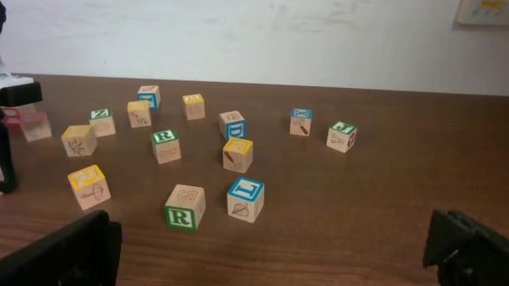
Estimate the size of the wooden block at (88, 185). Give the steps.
Actual size ≈ 4.1 cm
Opposite edges: (82, 168), (96, 203)
Size in pixels = sqrt((96 - 82)^2 + (203 - 168)^2) = 38 px
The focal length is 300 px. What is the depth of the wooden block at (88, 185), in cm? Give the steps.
Depth = focal length * actual size / size in pixels = 300 * 4.1 / 38 = 32.4 cm
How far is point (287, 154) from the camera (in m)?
0.41
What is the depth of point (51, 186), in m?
0.35
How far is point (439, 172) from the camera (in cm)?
38.8
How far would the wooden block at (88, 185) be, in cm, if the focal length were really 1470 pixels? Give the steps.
Depth = focal length * actual size / size in pixels = 1470 * 4.1 / 38 = 158.6 cm
